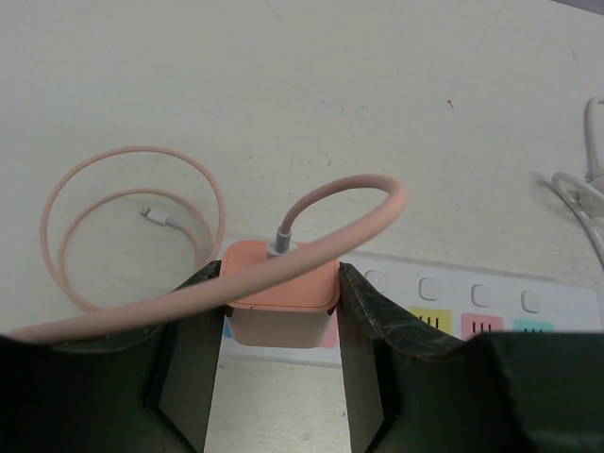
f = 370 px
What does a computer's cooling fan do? It moves air through the computer to carry heat away from its parts.
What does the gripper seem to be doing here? It seems to be plugging a charger into a power strip or pulling it out.
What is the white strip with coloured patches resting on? a pale, scuffed surface
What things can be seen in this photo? A black gripper, a pink charger with a pink cable, a white power strip and a pale cord on a light surface.
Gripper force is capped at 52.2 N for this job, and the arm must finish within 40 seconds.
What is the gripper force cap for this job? 52.2 N
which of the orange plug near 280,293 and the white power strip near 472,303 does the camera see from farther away Between the orange plug near 280,293 and the white power strip near 472,303, the object deeper in the scene is the white power strip.
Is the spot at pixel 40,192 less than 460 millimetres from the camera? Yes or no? Yes.
